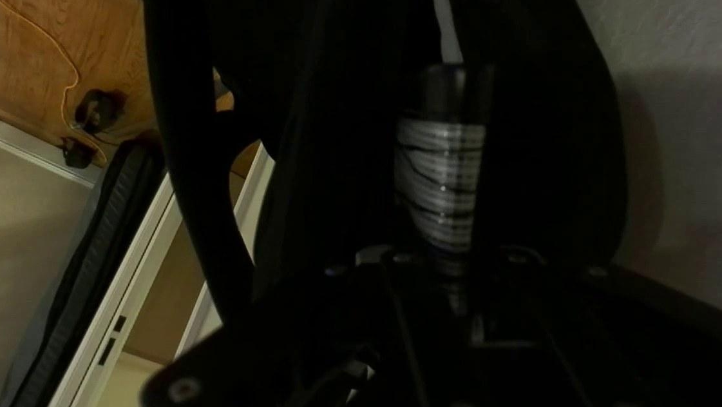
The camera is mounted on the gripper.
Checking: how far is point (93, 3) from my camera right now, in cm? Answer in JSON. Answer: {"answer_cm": 163.4}
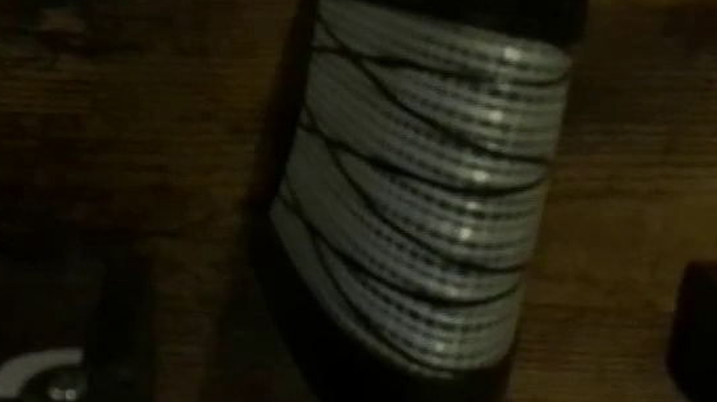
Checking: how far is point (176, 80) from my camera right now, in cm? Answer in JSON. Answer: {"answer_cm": 26.0}
